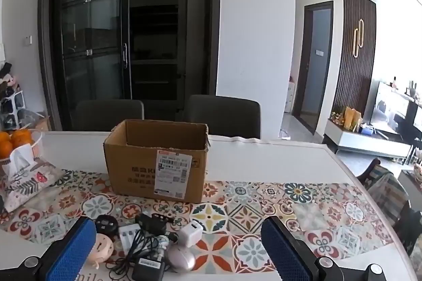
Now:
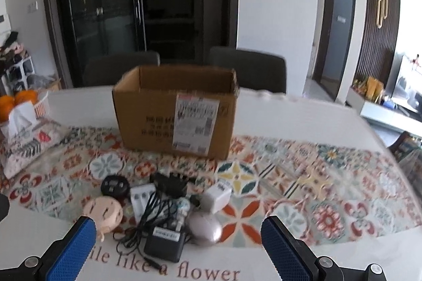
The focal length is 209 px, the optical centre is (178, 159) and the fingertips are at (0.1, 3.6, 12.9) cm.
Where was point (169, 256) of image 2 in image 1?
out of view
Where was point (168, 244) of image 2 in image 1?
[152, 270]
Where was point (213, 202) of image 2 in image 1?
[187, 238]
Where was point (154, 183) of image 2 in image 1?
[139, 223]
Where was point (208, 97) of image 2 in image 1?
[183, 153]
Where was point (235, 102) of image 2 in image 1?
[206, 155]
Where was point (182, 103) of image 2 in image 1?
[162, 157]
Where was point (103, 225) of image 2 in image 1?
[97, 256]
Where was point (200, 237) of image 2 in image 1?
[177, 266]
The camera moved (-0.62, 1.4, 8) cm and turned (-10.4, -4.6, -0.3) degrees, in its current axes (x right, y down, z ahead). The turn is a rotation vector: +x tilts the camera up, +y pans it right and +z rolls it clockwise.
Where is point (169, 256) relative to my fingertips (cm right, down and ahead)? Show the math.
In image 1: out of view, so can't triangulate
Depth ≈ 27.0 cm
Right of the camera ≈ -1.3 cm
Down from the camera ≈ 13.6 cm
From the fingertips = (right, down, depth) − fingertips = (-1.3, 13.6, 27.0) − (0.1, 3.6, 12.9) = (-1.4, 10.0, 14.1) cm
If I closed now, would that point be between the fingertips? no
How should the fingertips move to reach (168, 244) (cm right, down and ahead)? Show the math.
In image 1: (152, 270)
Lens distortion: too large to triangulate
Depth ≈ 27.5 cm
Right of the camera ≈ -1.3 cm
Down from the camera ≈ 11.9 cm
From the fingertips = (right, down, depth) − fingertips = (-1.3, 11.9, 27.5) − (0.1, 3.6, 12.9) = (-1.4, 8.3, 14.6) cm
If I closed now, would that point be between the fingertips? no
